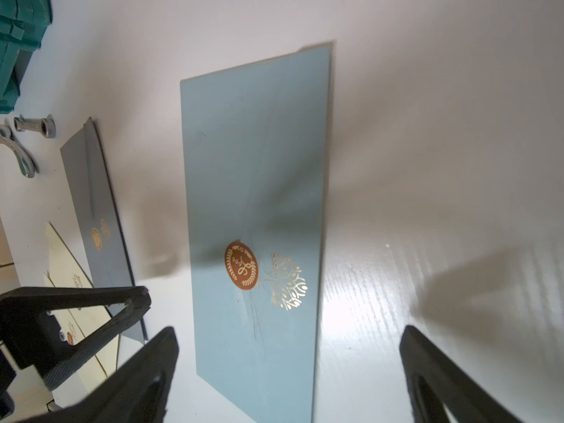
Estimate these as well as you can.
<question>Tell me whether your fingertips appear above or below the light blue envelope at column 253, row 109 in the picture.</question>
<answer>In the picture, the fingertips are below the light blue envelope at column 253, row 109.</answer>
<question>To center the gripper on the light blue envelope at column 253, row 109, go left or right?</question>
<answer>Left for the light blue envelope at column 253, row 109.</answer>
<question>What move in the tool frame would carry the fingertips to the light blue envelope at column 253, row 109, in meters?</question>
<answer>Shift 0.019m to the left, 0.074m up and 0.079m forward.</answer>
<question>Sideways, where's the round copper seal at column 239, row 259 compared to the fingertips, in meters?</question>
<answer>Probably 0.032m to the left.</answer>
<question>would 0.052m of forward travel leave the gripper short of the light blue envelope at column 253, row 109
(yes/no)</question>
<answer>yes</answer>
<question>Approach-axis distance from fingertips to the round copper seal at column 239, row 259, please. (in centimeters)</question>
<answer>Something like 6.2cm.</answer>
